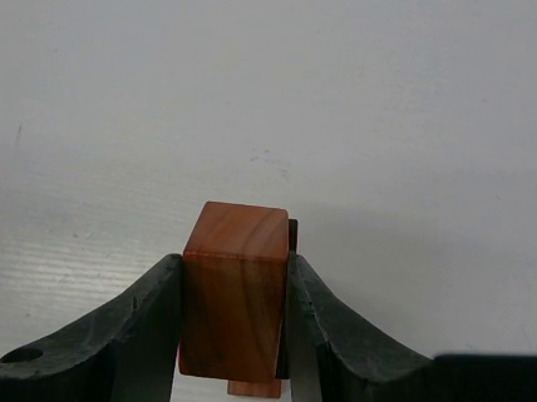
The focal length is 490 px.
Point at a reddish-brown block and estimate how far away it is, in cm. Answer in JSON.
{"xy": [235, 272], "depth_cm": 14.1}
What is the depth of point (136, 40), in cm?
35.9
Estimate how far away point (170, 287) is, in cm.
12.5
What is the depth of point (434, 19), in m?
0.36
